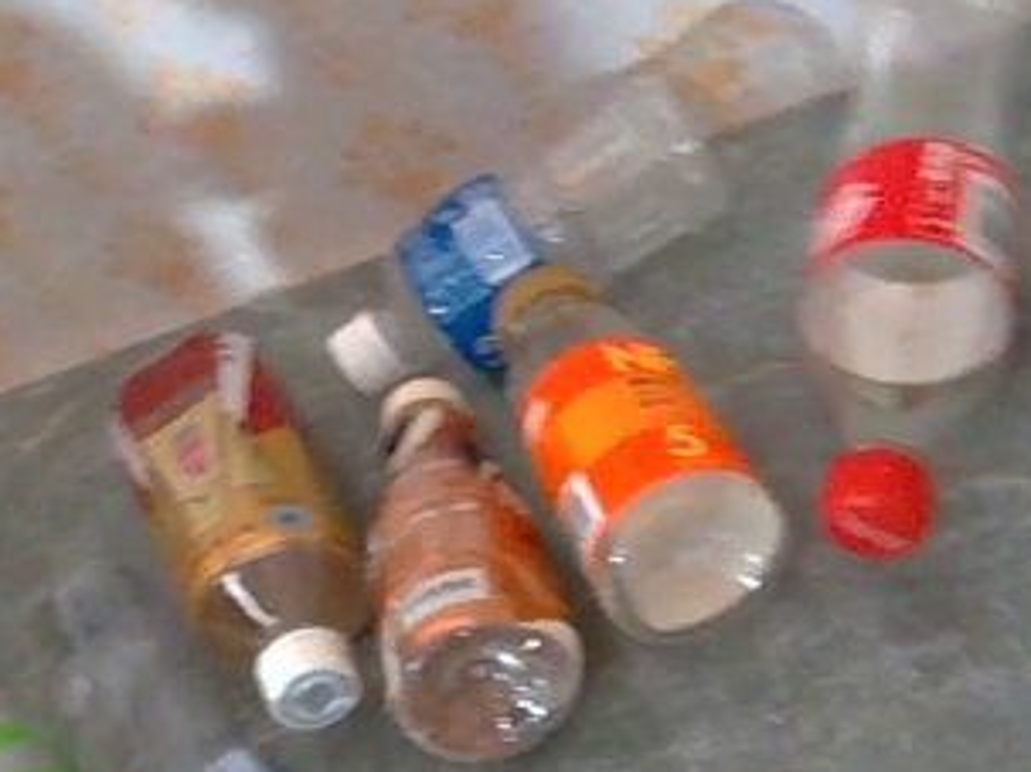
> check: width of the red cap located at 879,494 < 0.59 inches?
no
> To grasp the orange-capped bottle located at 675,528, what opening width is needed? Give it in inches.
~2 inches
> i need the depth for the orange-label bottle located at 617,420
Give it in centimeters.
~40 centimeters
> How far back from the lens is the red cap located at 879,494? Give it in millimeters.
~354 millimeters
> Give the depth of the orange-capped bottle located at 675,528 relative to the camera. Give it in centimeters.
~38 centimeters
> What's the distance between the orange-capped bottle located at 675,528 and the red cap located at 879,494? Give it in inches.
~2 inches
